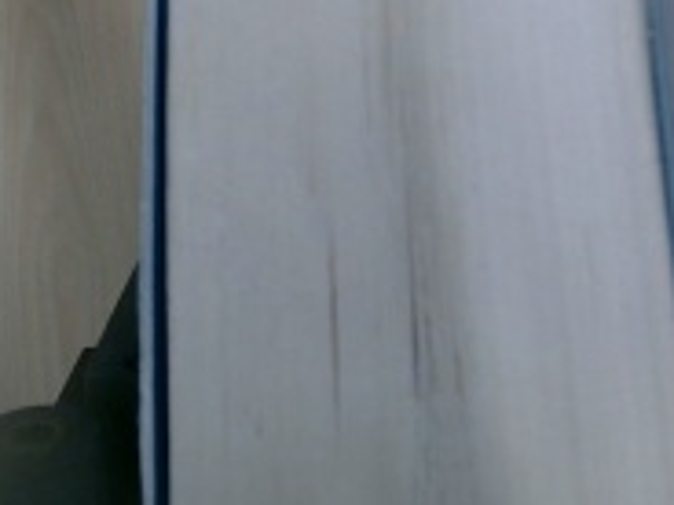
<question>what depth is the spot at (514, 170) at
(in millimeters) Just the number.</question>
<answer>73</answer>
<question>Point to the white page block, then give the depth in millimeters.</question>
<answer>(423, 257), 71 mm</answer>
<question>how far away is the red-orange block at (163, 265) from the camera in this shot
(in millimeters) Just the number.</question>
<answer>can't see any red-orange block</answer>
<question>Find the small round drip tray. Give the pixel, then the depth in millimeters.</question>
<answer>not visible</answer>
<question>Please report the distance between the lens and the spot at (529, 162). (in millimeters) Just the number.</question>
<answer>73</answer>
